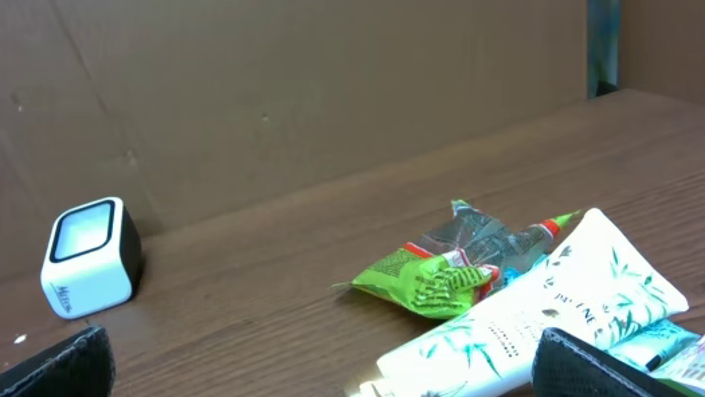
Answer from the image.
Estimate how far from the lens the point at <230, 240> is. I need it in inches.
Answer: 21.7 inches
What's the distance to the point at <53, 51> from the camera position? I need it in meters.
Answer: 0.498 meters
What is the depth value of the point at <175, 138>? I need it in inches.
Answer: 22.5 inches
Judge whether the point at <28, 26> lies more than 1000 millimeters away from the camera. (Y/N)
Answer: N
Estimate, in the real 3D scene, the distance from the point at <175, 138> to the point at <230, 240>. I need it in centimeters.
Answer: 16.0 centimeters
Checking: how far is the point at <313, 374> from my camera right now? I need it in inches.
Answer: 12.9 inches
